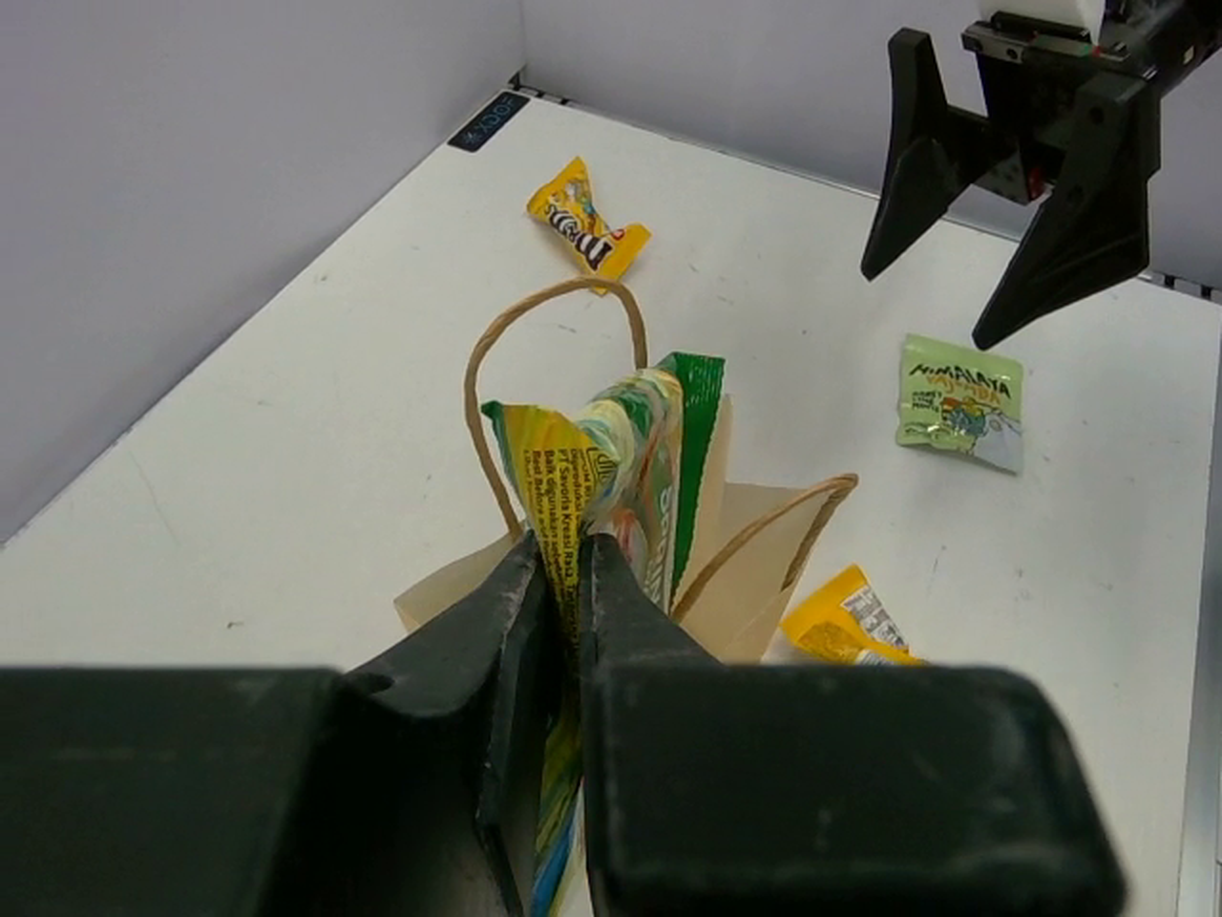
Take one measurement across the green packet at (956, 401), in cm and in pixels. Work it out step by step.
Real span ≈ 8.7 cm
Opposite edges: (901, 387), (1020, 417)
Span in the image = sqrt((1020 - 901)^2 + (417 - 387)^2) = 123 px
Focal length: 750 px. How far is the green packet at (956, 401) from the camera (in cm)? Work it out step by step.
Depth = focal length * real span / span in the image = 750 * 8.7 / 123 = 53.0 cm
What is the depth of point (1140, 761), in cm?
41.5
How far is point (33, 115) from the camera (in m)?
0.412
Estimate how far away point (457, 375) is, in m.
0.570
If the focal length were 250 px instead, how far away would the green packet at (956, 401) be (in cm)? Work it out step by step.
Depth = focal length * real span / span in the image = 250 * 8.7 / 123 = 17.7 cm
